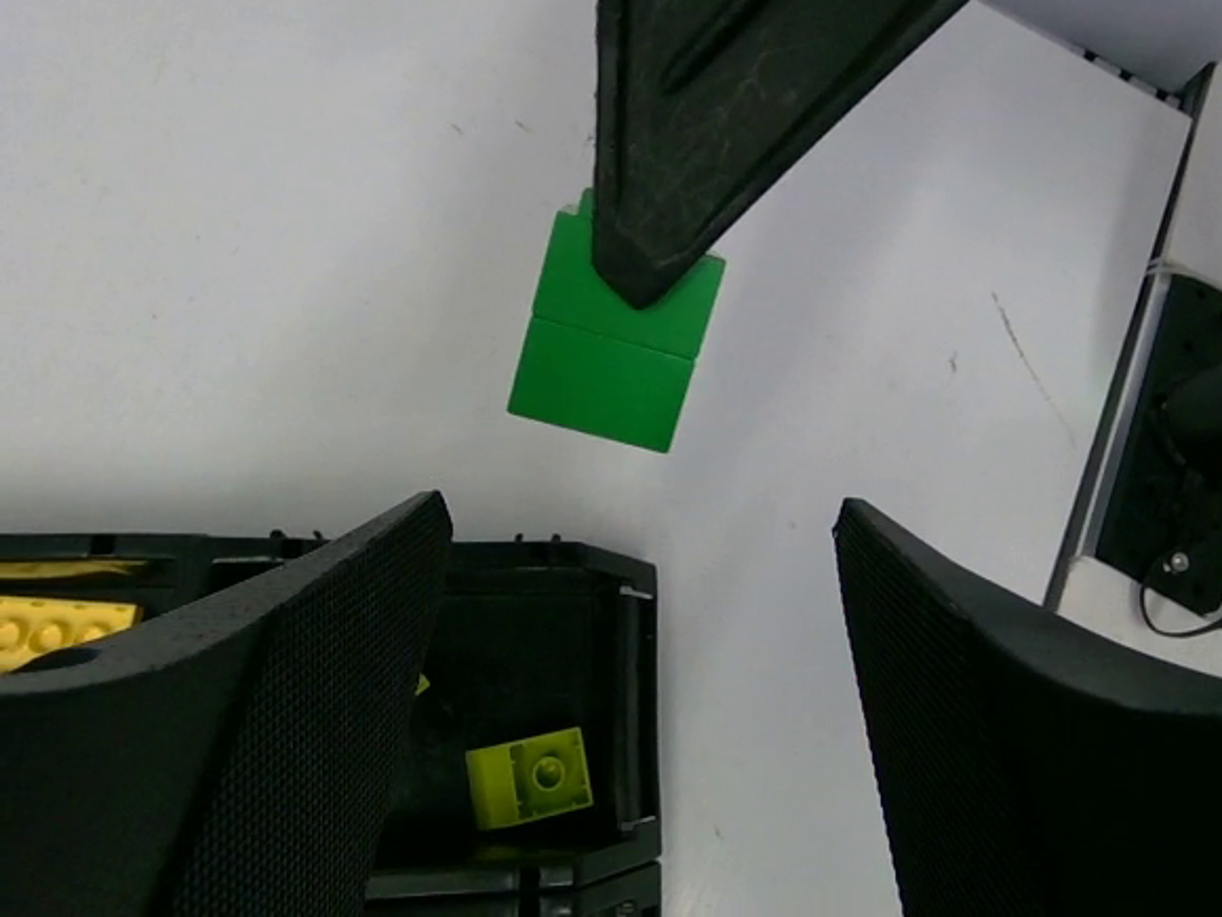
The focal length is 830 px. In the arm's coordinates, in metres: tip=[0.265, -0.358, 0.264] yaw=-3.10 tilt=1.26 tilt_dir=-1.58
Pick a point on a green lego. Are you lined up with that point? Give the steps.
Green lego: pixel (607, 344)
Spot straight below the gripper: (573, 651)
Error right in the image ≈ -0.008 m, ignoring height (the point only appears right of the landing spot because of the viewpoint)
Error up in the image ≈ 0.027 m
Image right, in the arm's axes = (cos(yaw), sin(yaw)) = (cos(-3.10), sin(-3.10)) = (-0.999, -0.042)
Image up, in the arm's axes = (-sin(yaw), cos(yaw)) = (0.042, -0.999)
Move = error right × image right + error up × image up = -0.008 × (-0.999, -0.042) + 0.027 × (0.042, -0.999) = (0.009, -0.027) m
Goal = tip + move = (0.265, -0.358) + (0.009, -0.027) = (0.274, -0.385) m
Length of the move = √(0.009² + (-0.027)²) = 0.028 m
Lined up (within 0.02 m)? 0.028 ≥ 0.02, so no
